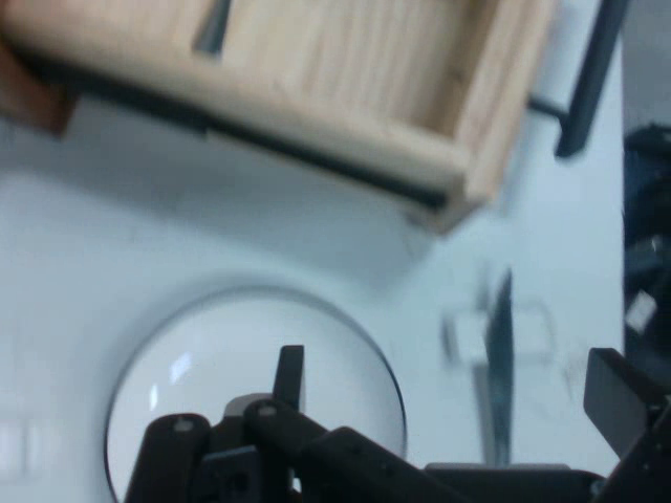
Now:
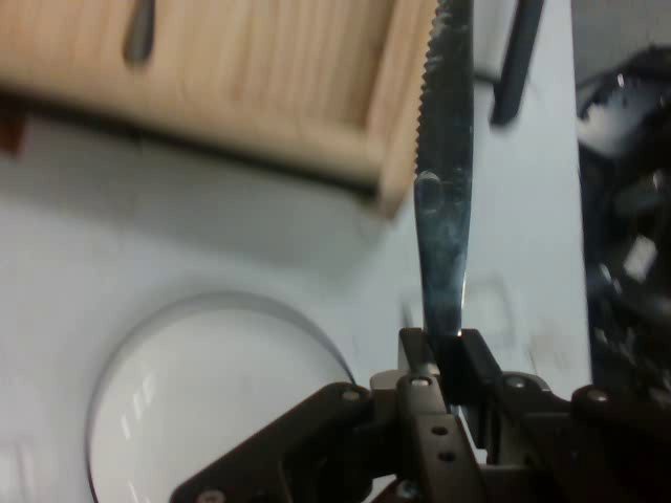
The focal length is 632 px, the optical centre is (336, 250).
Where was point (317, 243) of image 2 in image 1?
[361, 257]
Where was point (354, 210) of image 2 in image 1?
[402, 227]
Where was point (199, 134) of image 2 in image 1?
[279, 125]
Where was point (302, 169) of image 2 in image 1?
[375, 171]
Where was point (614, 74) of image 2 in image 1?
hidden
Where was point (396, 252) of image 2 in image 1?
[441, 273]
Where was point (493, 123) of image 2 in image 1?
[557, 154]
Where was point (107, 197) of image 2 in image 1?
[151, 188]
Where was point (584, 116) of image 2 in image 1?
hidden
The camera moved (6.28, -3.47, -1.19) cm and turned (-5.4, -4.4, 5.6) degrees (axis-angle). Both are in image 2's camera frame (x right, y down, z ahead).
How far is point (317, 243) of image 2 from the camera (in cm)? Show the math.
In image 1: (361, 257)
Lens distortion: small
Without the rotation = (361, 257) rotated by (5.4, 4.4, -5.6) degrees = (408, 192)
Parallax in x = 408 - 317 = 91 px
Pixels from centre = 408 - 336 = 72 px
Depth = (focal length * move right - pixels from centre * move ahead) / parallax = (632 * 6.28 - 72 * (-1.19)) / 91 = (3968.96 - (-85.68)) / 91 = 4054.64 / 91 = 44.6 cm
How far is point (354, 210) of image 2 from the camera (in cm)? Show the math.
In image 1: (402, 227)
Lens distortion: small
Without the rotation = (402, 227) rotated by (5.4, 4.4, -5.6) degrees = (447, 158)
Parallax in x = 447 - 354 = 93 px
Pixels from centre = 447 - 336 = 111 px
Depth = (focal length * move right - pixels from centre * move ahead) / parallax = (632 * 6.28 - 111 * (-1.19)) / 93 = (3968.96 - (-132.09)) / 93 = 4101.05 / 93 = 44.1 cm
